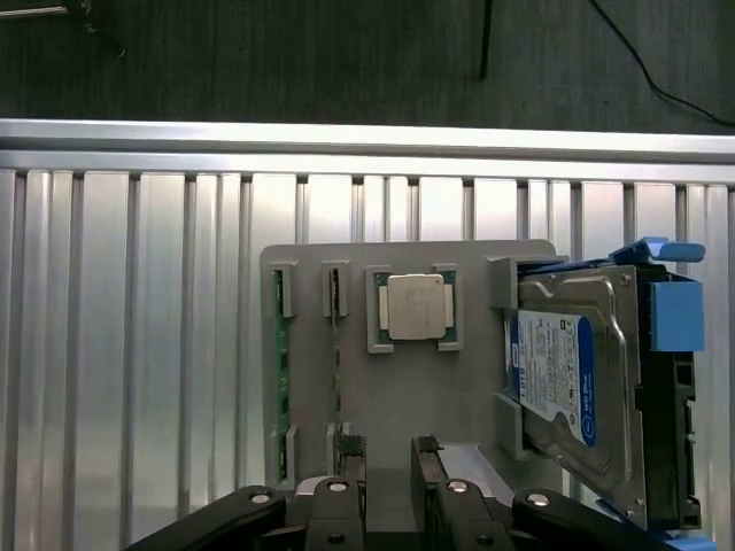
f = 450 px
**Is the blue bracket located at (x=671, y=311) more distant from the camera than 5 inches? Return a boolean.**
True

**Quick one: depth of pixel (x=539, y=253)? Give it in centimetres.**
31.8 centimetres.

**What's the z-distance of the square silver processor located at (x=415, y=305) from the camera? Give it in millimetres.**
302 millimetres.

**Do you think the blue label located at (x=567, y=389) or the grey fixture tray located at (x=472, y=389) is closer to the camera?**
The blue label.

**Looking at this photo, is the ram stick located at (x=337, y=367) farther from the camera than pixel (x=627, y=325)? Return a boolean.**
True

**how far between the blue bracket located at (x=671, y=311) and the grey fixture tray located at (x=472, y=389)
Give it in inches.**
6.6 inches.

